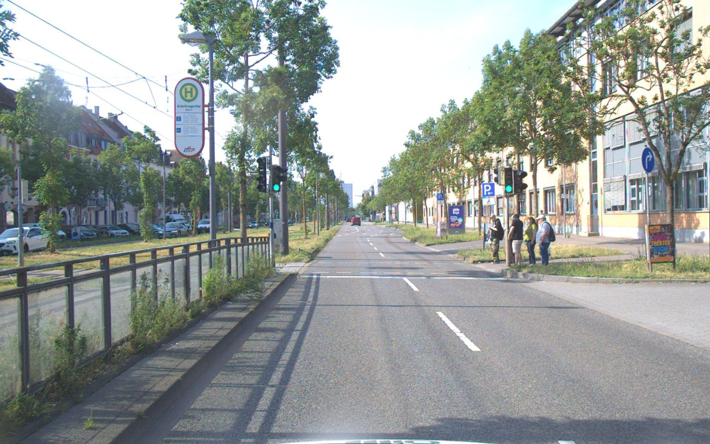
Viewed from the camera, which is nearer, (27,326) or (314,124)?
(27,326)

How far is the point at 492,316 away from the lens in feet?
32.1

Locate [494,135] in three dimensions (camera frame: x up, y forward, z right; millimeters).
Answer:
(3932, 29954, 6686)

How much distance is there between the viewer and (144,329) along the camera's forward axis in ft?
19.9

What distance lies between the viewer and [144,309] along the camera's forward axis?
6069 mm

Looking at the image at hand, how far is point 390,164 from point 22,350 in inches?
2984

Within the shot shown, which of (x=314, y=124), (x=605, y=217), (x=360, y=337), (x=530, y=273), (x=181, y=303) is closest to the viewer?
(x=181, y=303)

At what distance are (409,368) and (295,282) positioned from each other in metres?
8.80

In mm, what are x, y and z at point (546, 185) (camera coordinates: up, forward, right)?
(2467, 46397, 14436)

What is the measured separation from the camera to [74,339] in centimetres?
465

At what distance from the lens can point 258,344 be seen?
7.45 metres

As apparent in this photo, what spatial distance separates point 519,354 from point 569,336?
1.58 m

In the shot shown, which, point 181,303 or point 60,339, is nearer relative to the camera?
point 60,339

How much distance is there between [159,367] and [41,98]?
2660 cm

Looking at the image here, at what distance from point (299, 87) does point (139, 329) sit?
481 inches

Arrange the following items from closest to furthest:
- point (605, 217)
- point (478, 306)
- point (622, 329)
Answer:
point (622, 329) → point (478, 306) → point (605, 217)

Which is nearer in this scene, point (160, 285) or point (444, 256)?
point (160, 285)

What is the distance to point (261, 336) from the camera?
26.2ft

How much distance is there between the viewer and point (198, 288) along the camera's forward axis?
29.7ft

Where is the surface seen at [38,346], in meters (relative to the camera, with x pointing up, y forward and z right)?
(-0.88, 4.30, -2.32)

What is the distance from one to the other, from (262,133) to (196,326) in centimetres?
2044

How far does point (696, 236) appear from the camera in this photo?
2667cm

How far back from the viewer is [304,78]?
16897 mm
